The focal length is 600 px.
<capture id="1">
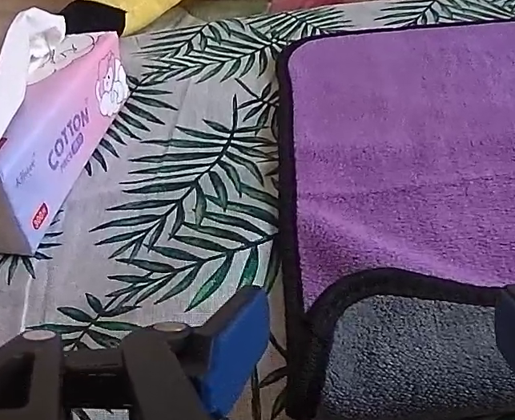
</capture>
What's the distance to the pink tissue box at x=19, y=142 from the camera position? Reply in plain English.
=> Measured from the camera, the pink tissue box at x=19, y=142 is 0.288 meters away.
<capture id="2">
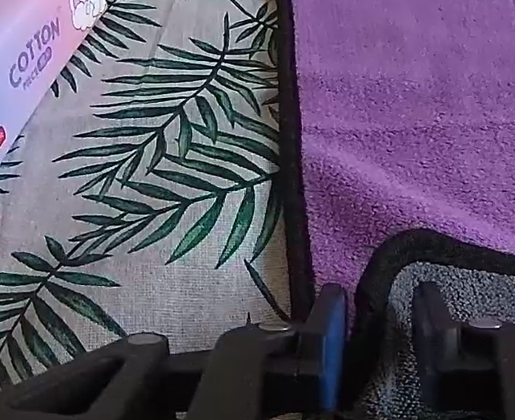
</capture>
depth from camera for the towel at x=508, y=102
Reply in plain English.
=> Looking through the camera, the towel at x=508, y=102 is about 0.256 meters away.
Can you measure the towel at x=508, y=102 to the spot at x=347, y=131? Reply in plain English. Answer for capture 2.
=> The straight-line distance between the towel at x=508, y=102 and the spot at x=347, y=131 is 0.080 meters.
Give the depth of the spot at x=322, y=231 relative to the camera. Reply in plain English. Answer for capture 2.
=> The distance between the camera and the spot at x=322, y=231 comes out to 0.212 meters.
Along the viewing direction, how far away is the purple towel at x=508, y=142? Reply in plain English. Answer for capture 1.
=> From where the picture was taken, the purple towel at x=508, y=142 is about 0.305 meters away.
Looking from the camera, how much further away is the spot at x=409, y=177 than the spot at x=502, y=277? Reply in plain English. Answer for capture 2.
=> The difference in camera distance, the spot at x=409, y=177 minus the spot at x=502, y=277, is 0.062 meters.
